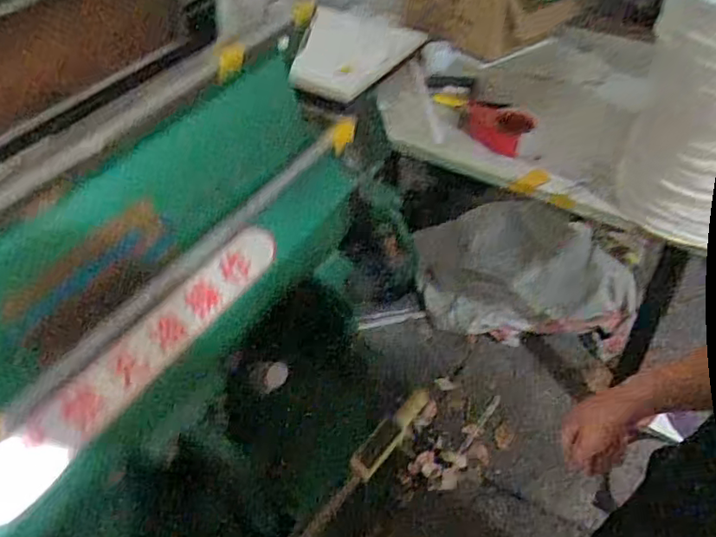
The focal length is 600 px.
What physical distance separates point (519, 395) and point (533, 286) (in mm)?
356

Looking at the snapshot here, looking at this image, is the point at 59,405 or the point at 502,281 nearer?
the point at 59,405

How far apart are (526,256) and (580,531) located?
2.632ft

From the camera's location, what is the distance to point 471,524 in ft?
4.829

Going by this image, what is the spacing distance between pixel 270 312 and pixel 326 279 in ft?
0.458

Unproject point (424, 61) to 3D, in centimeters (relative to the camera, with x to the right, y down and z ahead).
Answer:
(16.4, -51.1, 146.9)

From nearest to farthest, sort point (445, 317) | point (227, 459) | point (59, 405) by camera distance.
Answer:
point (59, 405) → point (227, 459) → point (445, 317)

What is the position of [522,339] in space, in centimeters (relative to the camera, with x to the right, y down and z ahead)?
(48.8, 20.9, 176.7)

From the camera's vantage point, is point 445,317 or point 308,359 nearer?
point 308,359

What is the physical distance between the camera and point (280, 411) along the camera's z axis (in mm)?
1387

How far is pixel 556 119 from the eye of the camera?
136.4 centimetres

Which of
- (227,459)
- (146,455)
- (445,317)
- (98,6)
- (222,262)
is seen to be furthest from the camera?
(445,317)

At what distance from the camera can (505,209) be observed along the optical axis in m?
1.925

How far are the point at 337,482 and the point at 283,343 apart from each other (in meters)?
0.381

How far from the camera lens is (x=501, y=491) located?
1.526 m

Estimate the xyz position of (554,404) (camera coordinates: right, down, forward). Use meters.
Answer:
(0.553, 0.381, 1.677)

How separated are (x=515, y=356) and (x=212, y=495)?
3.067ft

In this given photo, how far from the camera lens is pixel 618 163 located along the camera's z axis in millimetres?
1096

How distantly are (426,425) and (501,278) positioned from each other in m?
0.538

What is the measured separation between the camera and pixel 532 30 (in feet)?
5.067

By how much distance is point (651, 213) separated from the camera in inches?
41.10

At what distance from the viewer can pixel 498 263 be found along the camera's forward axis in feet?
6.218

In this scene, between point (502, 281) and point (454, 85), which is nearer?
point (454, 85)
